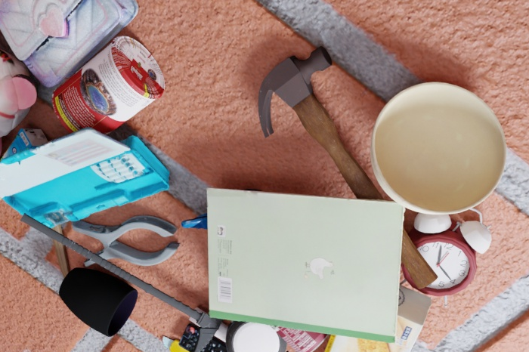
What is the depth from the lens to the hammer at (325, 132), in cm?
84.3
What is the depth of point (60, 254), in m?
1.08
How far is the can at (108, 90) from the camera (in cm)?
87.1
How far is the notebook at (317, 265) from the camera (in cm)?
87.9
